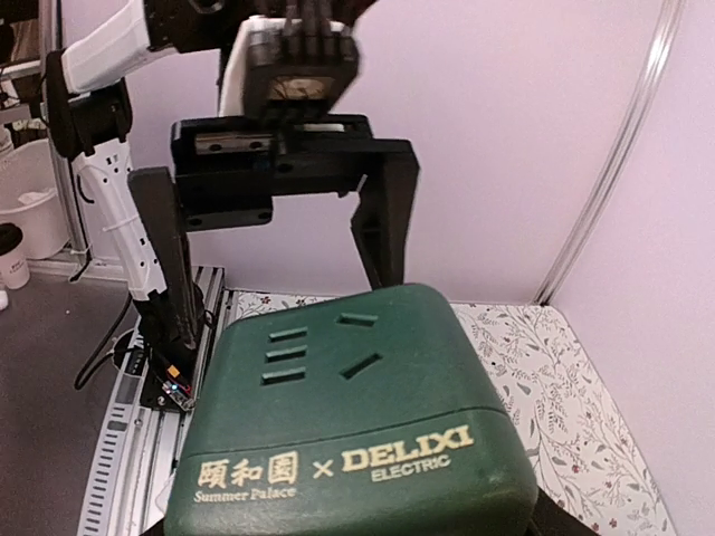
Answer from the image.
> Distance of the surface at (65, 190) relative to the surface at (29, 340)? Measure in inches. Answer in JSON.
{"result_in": 10.5}
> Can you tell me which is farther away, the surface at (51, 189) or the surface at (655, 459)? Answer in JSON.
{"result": "surface at (51, 189)"}
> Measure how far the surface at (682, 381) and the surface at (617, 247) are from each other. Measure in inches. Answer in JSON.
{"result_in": 11.7}
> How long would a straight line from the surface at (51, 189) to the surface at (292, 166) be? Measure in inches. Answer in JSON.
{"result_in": 38.1}
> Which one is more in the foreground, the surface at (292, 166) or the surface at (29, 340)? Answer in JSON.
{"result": "surface at (292, 166)"}
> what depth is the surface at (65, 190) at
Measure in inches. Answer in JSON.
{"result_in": 20.6}
